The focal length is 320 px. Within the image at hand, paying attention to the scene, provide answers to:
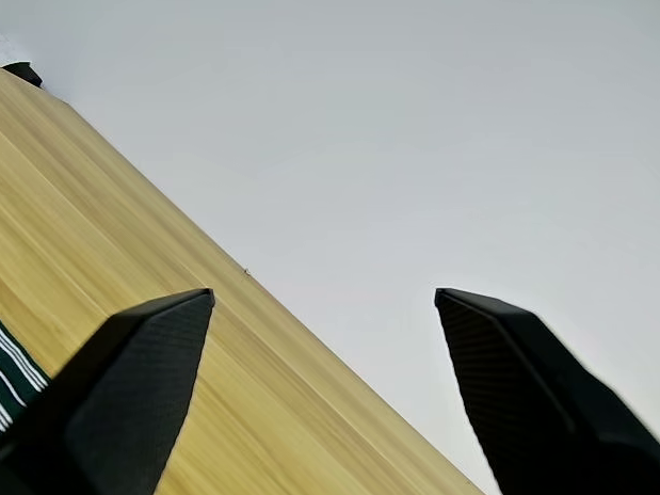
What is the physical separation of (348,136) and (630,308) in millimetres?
713

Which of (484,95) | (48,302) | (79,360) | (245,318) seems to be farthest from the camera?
(484,95)

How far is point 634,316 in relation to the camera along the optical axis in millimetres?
673

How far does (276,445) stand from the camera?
37.1cm

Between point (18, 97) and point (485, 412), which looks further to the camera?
point (18, 97)

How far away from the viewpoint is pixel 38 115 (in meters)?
0.690

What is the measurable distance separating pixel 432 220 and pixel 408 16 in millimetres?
455

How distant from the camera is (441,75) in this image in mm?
743

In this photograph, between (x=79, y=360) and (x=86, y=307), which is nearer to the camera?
(x=79, y=360)

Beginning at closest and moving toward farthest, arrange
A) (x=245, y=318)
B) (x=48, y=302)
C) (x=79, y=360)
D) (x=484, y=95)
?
(x=79, y=360) → (x=48, y=302) → (x=245, y=318) → (x=484, y=95)

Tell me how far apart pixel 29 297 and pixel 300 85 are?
691 millimetres

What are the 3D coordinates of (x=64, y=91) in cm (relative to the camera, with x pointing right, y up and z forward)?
(-73.8, 43.4, 91.1)

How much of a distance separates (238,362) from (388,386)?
436 millimetres

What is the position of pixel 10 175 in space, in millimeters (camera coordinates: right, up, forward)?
(-443, 100, 444)

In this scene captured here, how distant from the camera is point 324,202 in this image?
78.7cm

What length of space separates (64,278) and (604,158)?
95.3 centimetres

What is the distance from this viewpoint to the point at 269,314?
2.268 feet

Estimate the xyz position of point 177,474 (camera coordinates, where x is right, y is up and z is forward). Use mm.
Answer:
(-128, -190, 259)

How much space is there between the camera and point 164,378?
7.3 cm

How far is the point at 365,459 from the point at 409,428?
284 mm

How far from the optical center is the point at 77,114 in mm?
898

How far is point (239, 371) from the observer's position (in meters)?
0.442

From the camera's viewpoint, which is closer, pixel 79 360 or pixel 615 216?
pixel 79 360
